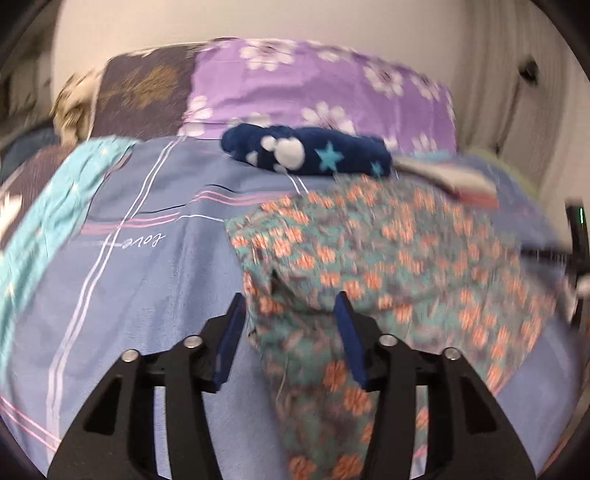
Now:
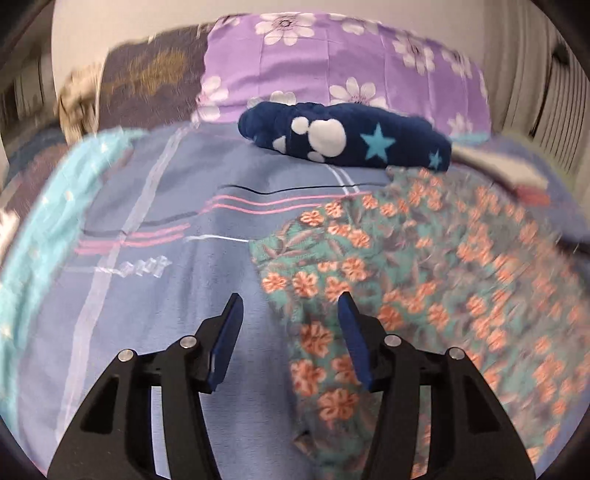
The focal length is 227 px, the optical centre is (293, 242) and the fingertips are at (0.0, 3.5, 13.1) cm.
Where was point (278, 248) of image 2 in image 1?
[244, 223]
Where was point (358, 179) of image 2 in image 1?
[309, 183]
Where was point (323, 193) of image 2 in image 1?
[281, 193]
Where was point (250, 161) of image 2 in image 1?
[228, 170]
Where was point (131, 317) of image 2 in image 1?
[129, 275]
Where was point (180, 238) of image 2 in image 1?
[170, 221]
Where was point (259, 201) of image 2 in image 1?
[233, 197]
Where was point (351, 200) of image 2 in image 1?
[300, 197]
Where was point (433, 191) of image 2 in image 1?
[368, 191]
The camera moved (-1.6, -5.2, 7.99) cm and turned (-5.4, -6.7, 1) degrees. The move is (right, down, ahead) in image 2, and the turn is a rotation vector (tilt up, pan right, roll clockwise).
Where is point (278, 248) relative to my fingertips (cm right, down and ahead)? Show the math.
Same point in image 1: (244, 223)
Lens distortion: small
Without the rotation = (244, 223) rotated by (5.4, 6.7, -1) degrees = (270, 202)
Disparity in y = 202 - 248 = -46 px
Pixels from centre = 202 - 242 = -40 px
Depth = (focal length * move down - pixels from centre * move ahead) / disparity = (227 * (-5.2) - (-40) * 7.99) / (-46) = (-1180.4 - (-319.6)) / (-46) = -860.8 / (-46) = 18.7 cm
Right of the camera = (x - centre x) * depth / focal length = (278 - 293) * 18.7 / 227 = -1.2 cm
Down from the camera = (y - centre y) * depth / focal length = (248 - 242) * 18.7 / 227 = 0.5 cm
From the fingertips = (right, down, depth) - fingertips = (-1.2, 0.5, 18.7) - (0.0, 3.5, 13.1) = (-1.2, -3.0, 5.6) cm
Would the fingertips close on that exact spot? no
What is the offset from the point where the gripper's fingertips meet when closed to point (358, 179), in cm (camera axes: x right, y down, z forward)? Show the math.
Same point in image 1: (309, 183)
Lens distortion: too large to triangulate
Depth: about 29.2 cm
Right of the camera: about 8.9 cm
Down from the camera: about -8.6 cm
From the fingertips = (right, down, depth) - fingertips = (8.9, -8.6, 29.2) - (0.0, 3.5, 13.1) = (8.9, -12.1, 16.1) cm
Would the fingertips close on that exact spot? no
